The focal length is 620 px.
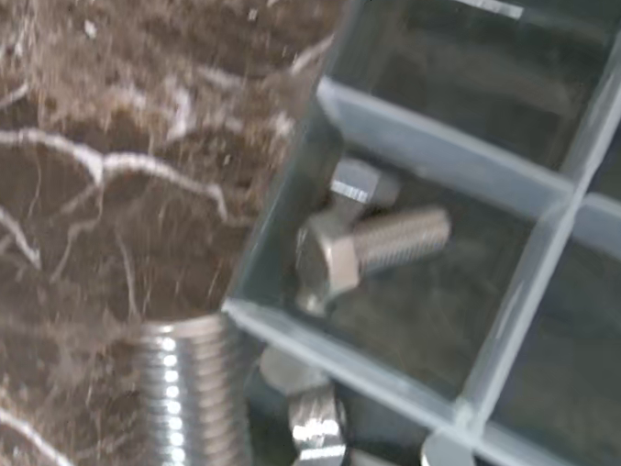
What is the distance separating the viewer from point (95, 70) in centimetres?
25.7

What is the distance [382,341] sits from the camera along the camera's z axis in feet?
0.73

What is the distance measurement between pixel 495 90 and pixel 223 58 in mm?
102

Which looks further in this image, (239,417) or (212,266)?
(212,266)

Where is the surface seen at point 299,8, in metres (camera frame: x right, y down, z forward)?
(-0.006, -0.082, 0.244)

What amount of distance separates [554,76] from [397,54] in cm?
5.2

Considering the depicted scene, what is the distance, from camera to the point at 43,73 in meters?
0.26

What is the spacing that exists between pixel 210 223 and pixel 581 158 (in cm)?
12.8

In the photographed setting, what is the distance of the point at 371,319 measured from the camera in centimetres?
22.3

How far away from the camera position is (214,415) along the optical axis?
0.08m

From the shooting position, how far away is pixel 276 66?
243mm

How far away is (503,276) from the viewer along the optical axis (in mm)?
217

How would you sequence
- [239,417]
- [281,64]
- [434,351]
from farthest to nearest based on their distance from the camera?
[281,64]
[434,351]
[239,417]

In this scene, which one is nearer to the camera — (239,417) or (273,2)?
(239,417)

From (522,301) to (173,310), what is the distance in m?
0.13

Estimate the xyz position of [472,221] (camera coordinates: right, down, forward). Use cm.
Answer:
(5.3, -0.4, 22.1)

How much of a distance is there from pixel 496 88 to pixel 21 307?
0.665ft

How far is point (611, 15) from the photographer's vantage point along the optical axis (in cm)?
21.2

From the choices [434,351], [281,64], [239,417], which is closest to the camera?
[239,417]

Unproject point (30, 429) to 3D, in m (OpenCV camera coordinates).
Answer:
(-0.117, 0.077, 0.243)

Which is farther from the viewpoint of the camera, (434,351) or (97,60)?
(97,60)

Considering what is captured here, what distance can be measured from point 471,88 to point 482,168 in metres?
0.06

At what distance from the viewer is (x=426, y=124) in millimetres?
172
